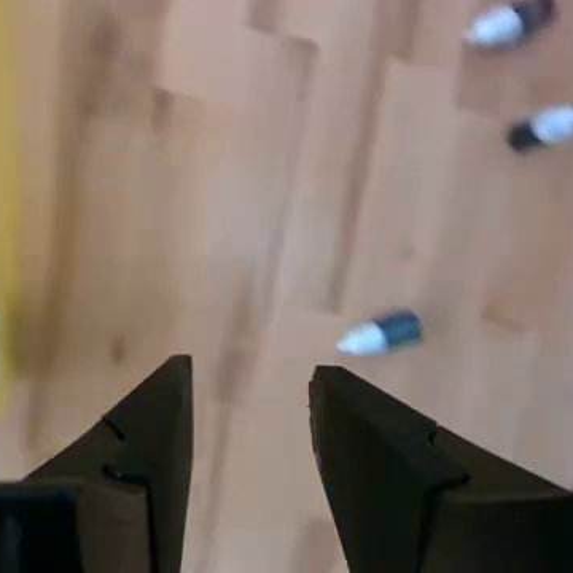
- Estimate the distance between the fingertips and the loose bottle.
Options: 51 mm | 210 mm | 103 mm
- 210 mm
